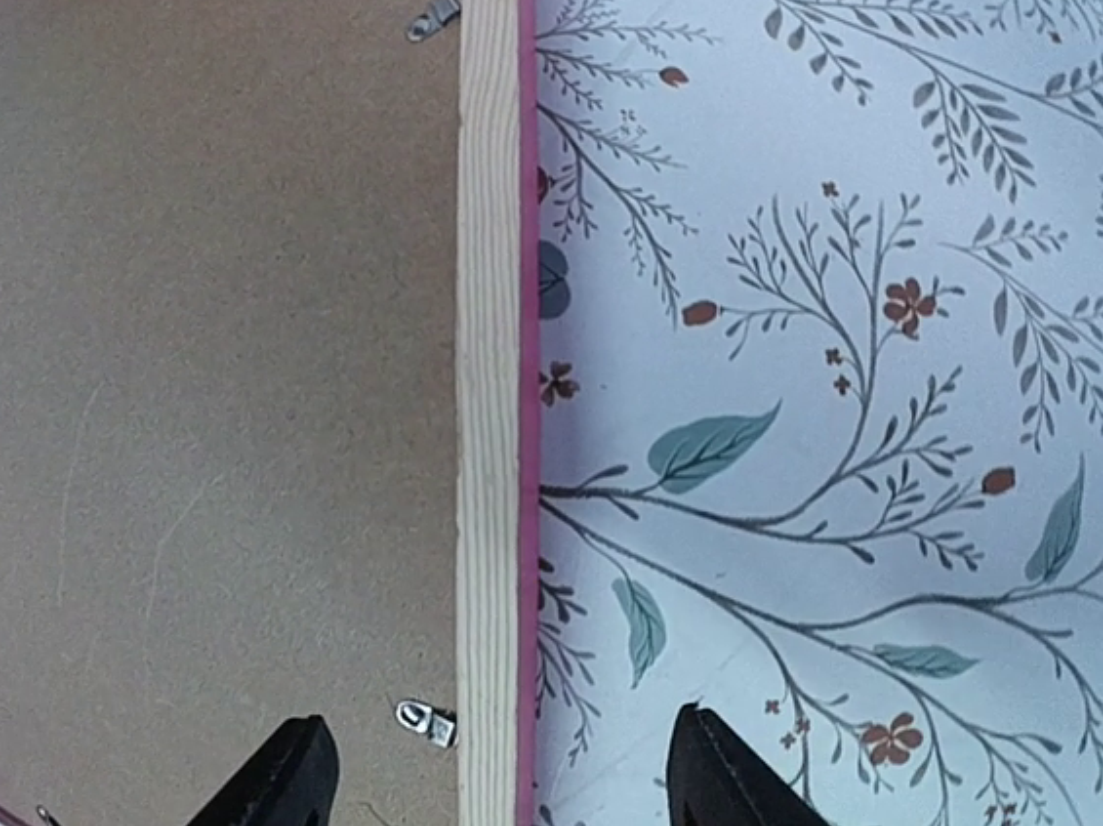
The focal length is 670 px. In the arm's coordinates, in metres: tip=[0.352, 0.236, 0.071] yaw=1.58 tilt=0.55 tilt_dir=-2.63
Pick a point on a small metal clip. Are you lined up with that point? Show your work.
Small metal clip: pixel (422, 719)
Spot straight below the gripper: (572, 632)
Error right in the picture ≈ -0.036 m
Error up in the picture ≈ -0.024 m
Picture right, in the arm's axes = (cos(yaw), sin(yaw)) = (cos(1.58), sin(1.58)) = (-0.009, 1.000)
Picture up, in the arm's axes = (-sin(yaw), cos(yaw)) = (-1.000, -0.009)
Move = error right * picture right + error up * picture up = -0.036 * (-0.009, 1.000) + (-0.024) * (-1.000, -0.009) = (0.024, -0.036) m
Target = tip + move = (0.352, 0.236) + (0.024, -0.036) = (0.376, 0.200) m
Length of the move = sqrt(0.024^2 + (-0.036)^2) = 0.043 m
Lined up (within 0.02 m)? 0.043 >= 0.02, so no
